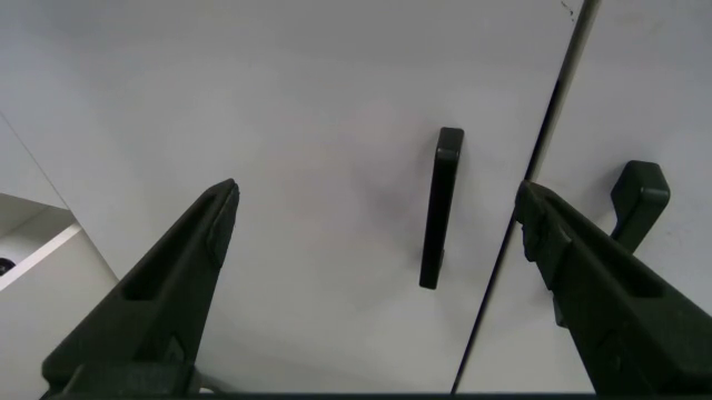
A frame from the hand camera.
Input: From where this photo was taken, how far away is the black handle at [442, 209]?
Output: approximately 18.2 cm
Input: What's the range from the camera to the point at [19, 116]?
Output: approximately 28.9 cm
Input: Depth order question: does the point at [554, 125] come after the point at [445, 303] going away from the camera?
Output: no
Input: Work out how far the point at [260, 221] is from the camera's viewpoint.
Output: approximately 27.8 cm
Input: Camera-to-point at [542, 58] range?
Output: approximately 14.9 cm
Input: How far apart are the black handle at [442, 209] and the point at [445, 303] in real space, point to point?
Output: approximately 11.6 cm
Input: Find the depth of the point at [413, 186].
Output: approximately 21.2 cm
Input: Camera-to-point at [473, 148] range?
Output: approximately 18.4 cm
